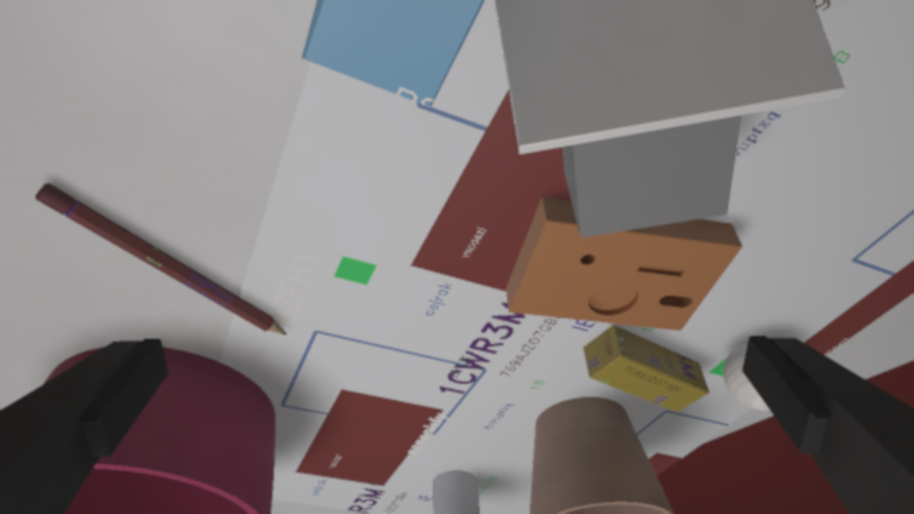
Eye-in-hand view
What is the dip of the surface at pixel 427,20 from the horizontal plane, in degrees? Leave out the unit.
0
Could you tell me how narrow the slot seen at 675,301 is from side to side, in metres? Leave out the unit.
0.008
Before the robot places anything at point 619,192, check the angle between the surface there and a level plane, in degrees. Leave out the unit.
0
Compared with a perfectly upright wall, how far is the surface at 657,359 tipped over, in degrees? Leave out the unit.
0
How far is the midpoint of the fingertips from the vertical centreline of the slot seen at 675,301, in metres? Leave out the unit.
0.215
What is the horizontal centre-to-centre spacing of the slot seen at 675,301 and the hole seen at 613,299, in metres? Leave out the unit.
0.033
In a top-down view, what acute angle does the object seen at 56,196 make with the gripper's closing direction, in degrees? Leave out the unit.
51
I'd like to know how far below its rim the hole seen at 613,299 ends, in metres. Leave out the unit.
0.004
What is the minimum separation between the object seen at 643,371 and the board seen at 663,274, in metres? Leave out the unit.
0.018
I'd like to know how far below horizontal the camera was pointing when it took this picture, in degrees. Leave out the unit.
44
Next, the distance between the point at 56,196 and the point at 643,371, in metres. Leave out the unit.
0.305
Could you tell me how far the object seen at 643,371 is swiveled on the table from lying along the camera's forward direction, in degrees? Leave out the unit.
54
